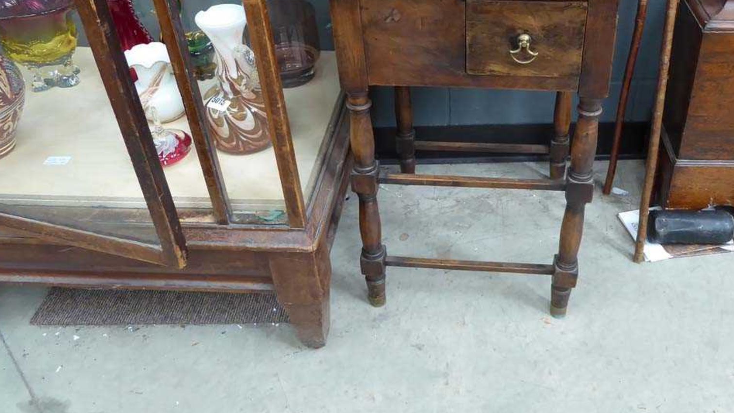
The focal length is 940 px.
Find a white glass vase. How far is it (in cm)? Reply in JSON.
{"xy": [234, 84], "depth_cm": 162.1}
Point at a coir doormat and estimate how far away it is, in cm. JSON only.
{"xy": [154, 308], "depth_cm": 181.2}
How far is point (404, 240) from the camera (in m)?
1.959
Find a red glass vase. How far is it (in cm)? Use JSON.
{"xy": [127, 20], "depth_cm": 179.7}
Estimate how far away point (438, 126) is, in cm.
216.4
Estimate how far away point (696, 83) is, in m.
1.790
